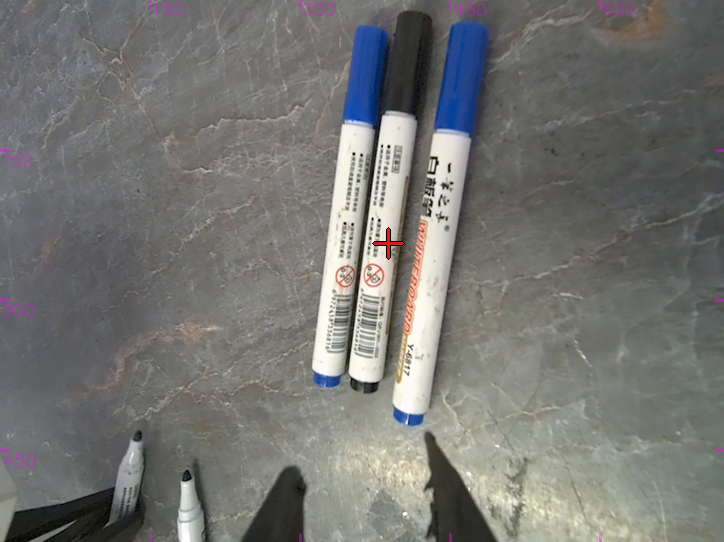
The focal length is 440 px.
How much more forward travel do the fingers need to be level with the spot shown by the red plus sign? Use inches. 3.4 in
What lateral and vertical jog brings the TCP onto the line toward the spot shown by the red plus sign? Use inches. Right 0.4 in, then up 0.4 in
